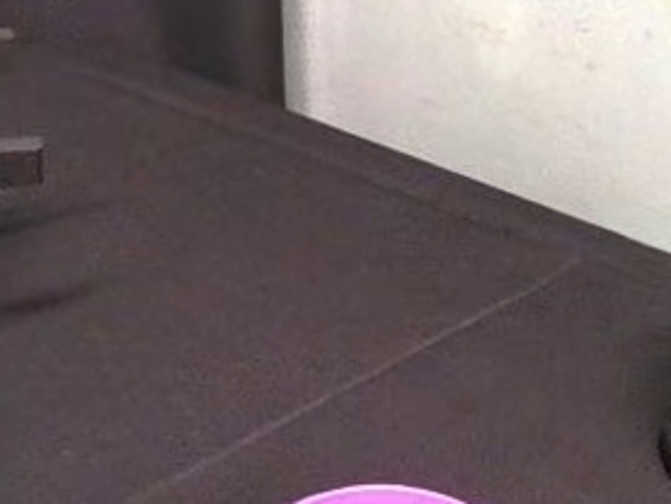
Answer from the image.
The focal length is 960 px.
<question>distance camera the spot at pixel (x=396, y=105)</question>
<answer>around 101.6 cm</answer>
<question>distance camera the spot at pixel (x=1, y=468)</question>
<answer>around 33.4 cm</answer>
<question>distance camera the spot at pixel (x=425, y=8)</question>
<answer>around 93.9 cm</answer>
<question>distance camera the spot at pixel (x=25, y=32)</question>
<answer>around 87.1 cm</answer>
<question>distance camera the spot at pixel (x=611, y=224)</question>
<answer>around 83.6 cm</answer>
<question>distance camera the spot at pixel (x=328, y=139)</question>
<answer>around 63.4 cm</answer>
